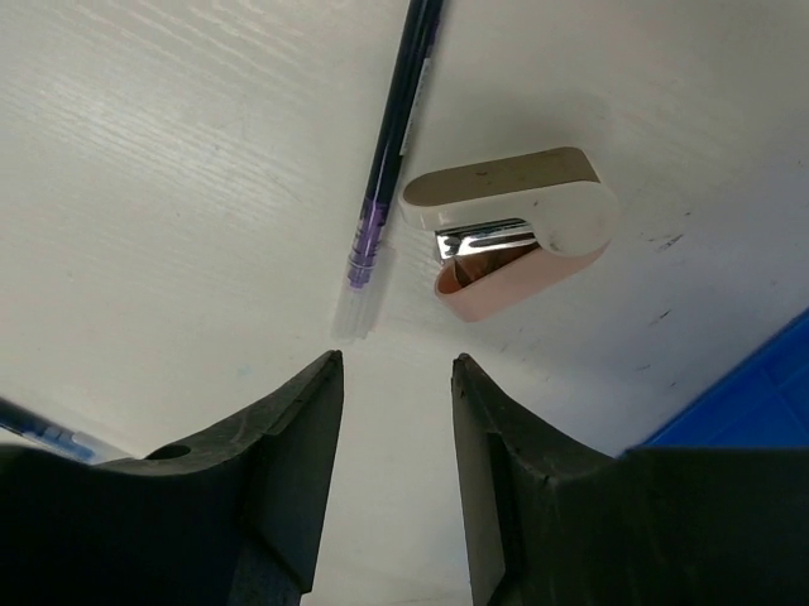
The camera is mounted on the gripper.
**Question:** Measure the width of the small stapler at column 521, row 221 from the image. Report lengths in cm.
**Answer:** around 5.4 cm

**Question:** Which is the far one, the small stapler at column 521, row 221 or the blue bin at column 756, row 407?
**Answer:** the blue bin

